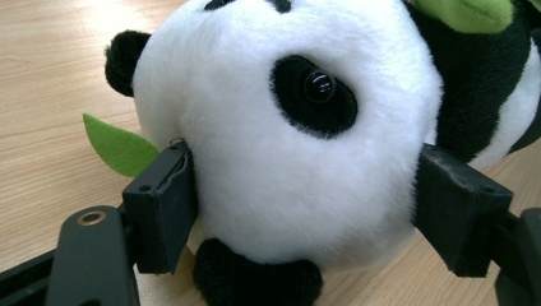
lens-to-pixel (313, 228) distance:
73 mm.
depth at pixel (38, 160):
143 mm.
front-most of pixel (143, 162), pixel (359, 91):
Pixel (359, 91).
pixel (388, 175) depth (from camera):
73 mm.
pixel (202, 259) distance from pixel (313, 228):
35 mm.
pixel (202, 259) z distance from camera:
82 mm.
lens-to-pixel (225, 222) distance:
81 mm.
3D dist pixel (359, 91) to pixel (38, 160):
161 mm.
